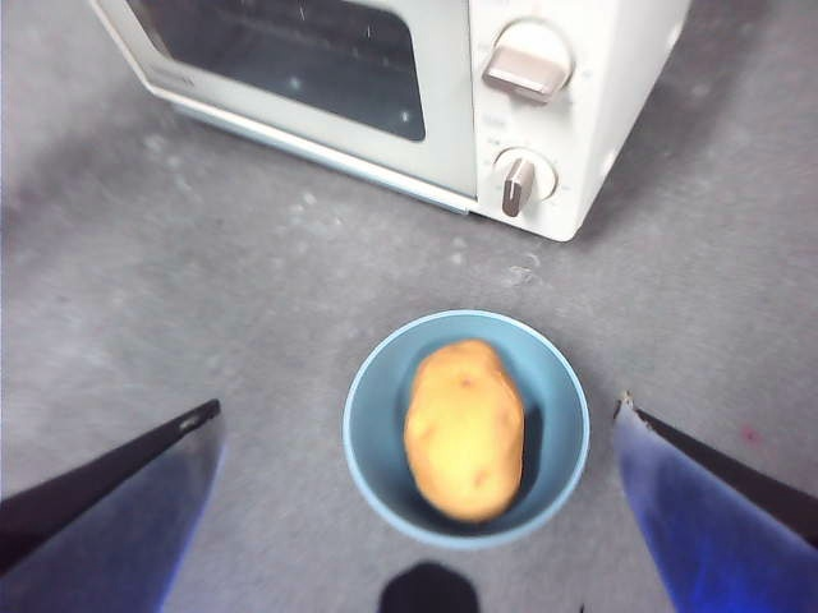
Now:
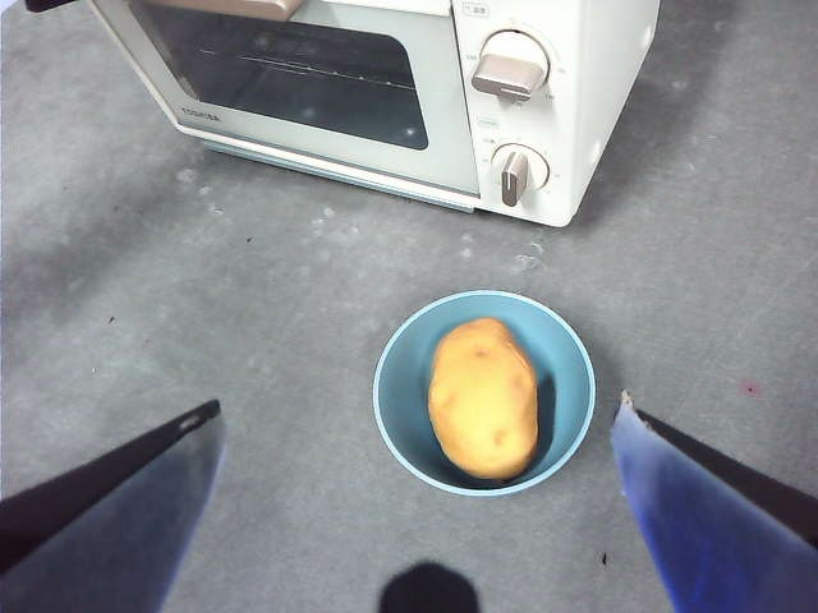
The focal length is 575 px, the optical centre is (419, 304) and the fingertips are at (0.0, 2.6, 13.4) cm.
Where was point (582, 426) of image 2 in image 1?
[572, 473]
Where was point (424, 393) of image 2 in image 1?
[401, 419]
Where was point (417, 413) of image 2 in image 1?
[391, 439]
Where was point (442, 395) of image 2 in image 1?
[420, 425]
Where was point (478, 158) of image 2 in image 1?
[479, 159]
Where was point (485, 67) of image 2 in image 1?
[499, 62]
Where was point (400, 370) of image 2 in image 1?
[376, 391]
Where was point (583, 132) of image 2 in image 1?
[599, 143]
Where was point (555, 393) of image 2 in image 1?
[542, 429]
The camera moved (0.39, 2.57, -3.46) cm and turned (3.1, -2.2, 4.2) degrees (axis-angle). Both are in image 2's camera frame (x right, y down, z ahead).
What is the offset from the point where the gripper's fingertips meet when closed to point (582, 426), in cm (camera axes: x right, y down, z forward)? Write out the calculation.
Same point in image 1: (572, 473)
Lens distortion: small
With the camera's turn undone = (572, 473) rotated by (-3.1, 2.2, -4.2) degrees = (612, 497)
Disparity in y = 497 - 426 = 71 px
Pixels from centre = 497 - 304 = 193 px
Depth = (focal length · move down - pixels from centre · move ahead) / disparity = (575 · 2.57 - 193 · (-3.46)) / 71 = (1477.75 - (-667.78)) / 71 = 2145.53 / 71 = 30.2 cm
Right of the camera = (x - centre x) · depth / focal length = (582 - 419) · 30.2 / 575 = 8.6 cm
Down from the camera = (y - centre y) · depth / focal length = (426 - 304) · 30.2 / 575 = 6.4 cm
From the fingertips = (right, down, depth) - fingertips = (8.6, 6.4, 30.2) - (0.0, 2.6, 13.4) = (8.6, 3.8, 16.8) cm
Between the fingers? no
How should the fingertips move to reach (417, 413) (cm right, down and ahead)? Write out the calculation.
Same point in image 1: (391, 439)
Lens distortion: small
With the camera's turn undone = (391, 439) rotated by (-3.1, 2.2, -4.2) degrees = (424, 473)
Disparity in y = 473 - 413 = 60 px
Pixels from centre = 473 - 304 = 169 px
Depth = (focal length · move down - pixels from centre · move ahead) / disparity = (575 · 2.57 - 169 · (-3.46)) / 60 = (1477.75 - (-584.74)) / 60 = 2062.49 / 60 = 34.4 cm
Right of the camera = (x - centre x) · depth / focal length = (417 - 419) · 34.4 / 575 = -0.1 cm
Down from the camera = (y - centre y) · depth / focal length = (413 - 304) · 34.4 / 575 = 6.5 cm
From the fingertips = (right, down, depth) - fingertips = (-0.1, 6.5, 34.4) - (0.0, 2.6, 13.4) = (-0.1, 3.9, 21.0) cm
Between the fingers? no
